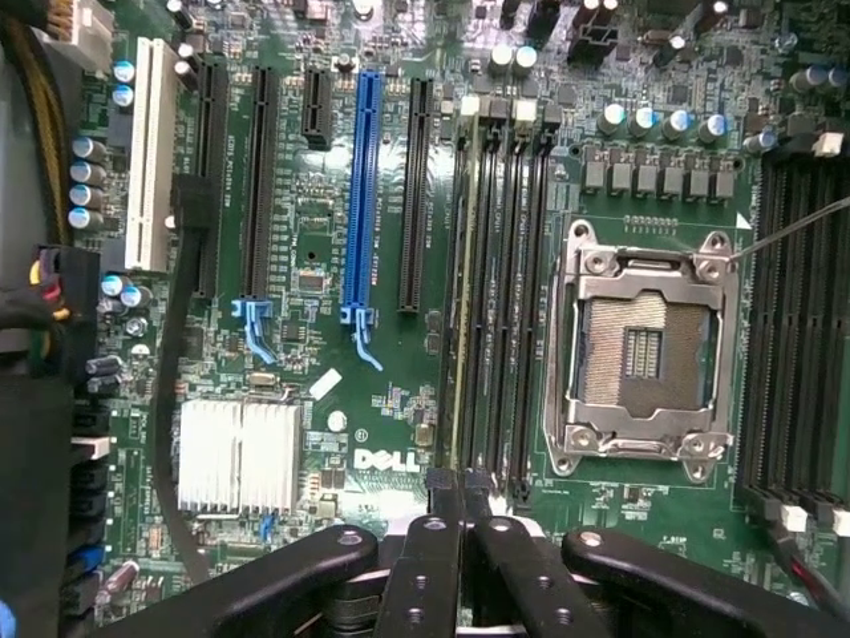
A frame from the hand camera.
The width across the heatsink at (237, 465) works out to 45 millimeters.
